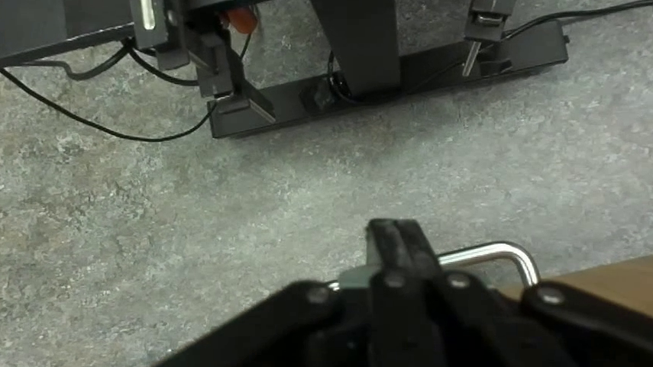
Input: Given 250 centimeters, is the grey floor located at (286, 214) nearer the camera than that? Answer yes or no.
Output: Yes.
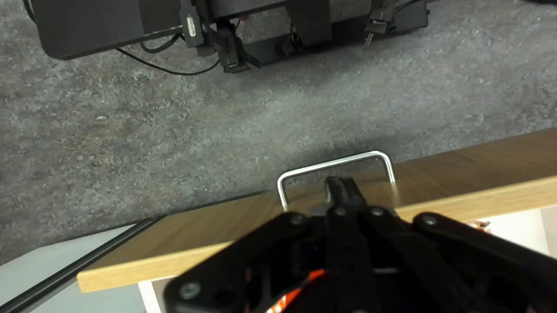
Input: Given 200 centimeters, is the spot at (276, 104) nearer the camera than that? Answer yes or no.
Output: Yes.
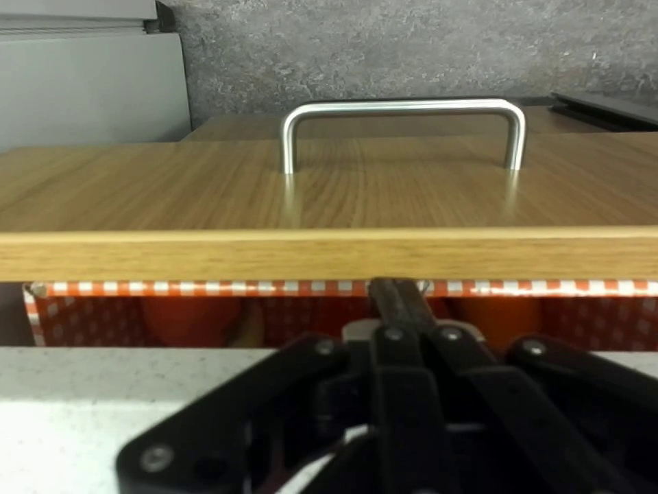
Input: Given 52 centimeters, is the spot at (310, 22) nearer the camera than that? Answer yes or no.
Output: No.
